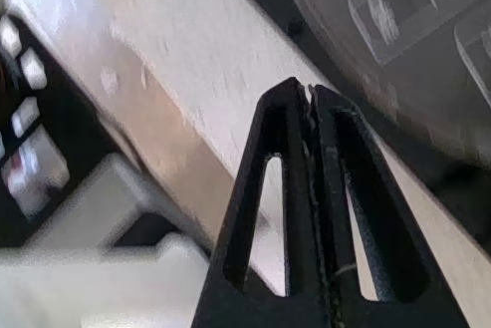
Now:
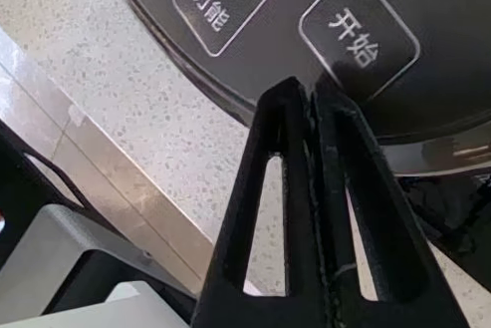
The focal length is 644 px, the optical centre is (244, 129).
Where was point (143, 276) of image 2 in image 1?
[190, 236]
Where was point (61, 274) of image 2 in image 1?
[115, 217]
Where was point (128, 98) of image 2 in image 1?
[206, 74]
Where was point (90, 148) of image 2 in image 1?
[160, 114]
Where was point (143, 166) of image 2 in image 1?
[210, 139]
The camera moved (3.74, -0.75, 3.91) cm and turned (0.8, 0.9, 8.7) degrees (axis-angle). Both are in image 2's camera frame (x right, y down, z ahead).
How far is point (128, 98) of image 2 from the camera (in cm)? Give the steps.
Same point in image 1: (206, 74)
Lens distortion: small
Corrected for the turn = (206, 74) rotated by (-0.8, -0.9, -8.7) degrees = (189, 90)
Parallax in x = 189 − 128 = 61 px
Pixels from centre = 189 − 244 = -55 px
Depth = (focal length × move right − pixels from centre × move ahead) ÷ parallax = (644 × 3.74 − (-55) × 3.91) ÷ 61 = (2408.56 − (-215.05)) ÷ 61 = 2623.61 ÷ 61 = 43.0 cm
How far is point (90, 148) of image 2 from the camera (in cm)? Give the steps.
Same point in image 1: (160, 114)
Lens distortion: small
Corrected for the turn = (160, 114) rotated by (-0.8, -0.9, -8.7) degrees = (149, 137)
Parallax in x = 149 − 90 = 59 px
Pixels from centre = 149 − 244 = -95 px
Depth = (focal length × move right − pixels from centre × move ahead) ÷ parallax = (644 × 3.74 − (-95) × 3.91) ÷ 59 = (2408.56 − (-371.45)) ÷ 59 = 2780.01 ÷ 59 = 47.1 cm
